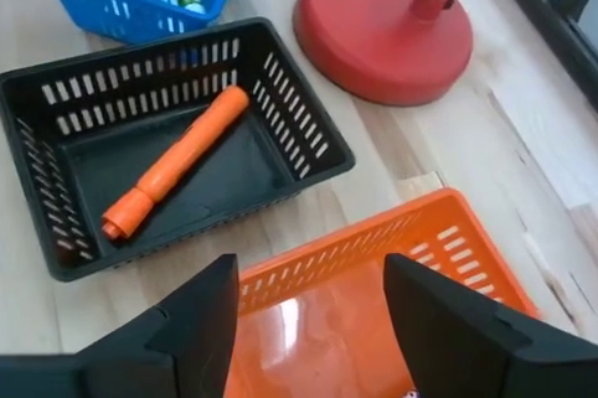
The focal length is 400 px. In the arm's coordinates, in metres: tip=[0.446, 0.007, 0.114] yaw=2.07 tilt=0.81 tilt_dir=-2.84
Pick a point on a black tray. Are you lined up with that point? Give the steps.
Black tray: pixel (42, 122)
Spot straight below the gripper: (248, 324)
Offset right in the picture ≈ -0.121 m
Offset up in the picture ≈ 0.102 m
Picture right, in the arm's axes = (cos(yaw), sin(yaw)) = (cos(2.07), sin(2.07)) = (-0.479, 0.878)
Picture up, in the arm's axes = (-sin(yaw), cos(yaw)) = (-0.878, -0.479)
Move = offset right × picture right + offset up × picture up = -0.121 × (-0.479, 0.878) + 0.102 × (-0.878, -0.479) = (-0.032, -0.155) m
Goal = tip + move = (0.446, 0.007) + (-0.032, -0.155) = (0.414, -0.148) m
Distance to move = √((-0.032)² + (-0.155)²) = 0.158 m
Lined up (within 0.02 m)? 0.158 ≥ 0.02, so no
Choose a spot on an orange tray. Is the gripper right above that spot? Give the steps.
Orange tray: pixel (371, 308)
Spot straight below the gripper: (248, 324)
Offset right in the picture ≈ 0.073 m
Offset up in the picture ≈ 0.010 m
Picture right, in the arm's axes = (cos(yaw), sin(yaw)) = (cos(2.07), sin(2.07)) = (-0.479, 0.878)
Picture up, in the arm's axes = (-sin(yaw), cos(yaw)) = (-0.878, -0.479)
Move = offset right × picture right + offset up × picture up = 0.073 × (-0.479, 0.878) + 0.010 × (-0.878, -0.479) = (-0.044, 0.059) m
Goal = tip + move = (0.446, 0.007) + (-0.044, 0.059) = (0.402, 0.066) m
Distance to move = √((-0.044)² + 0.059²) = 0.074 m
Lined up (within 0.02 m)? 0.074 ≥ 0.02, so no
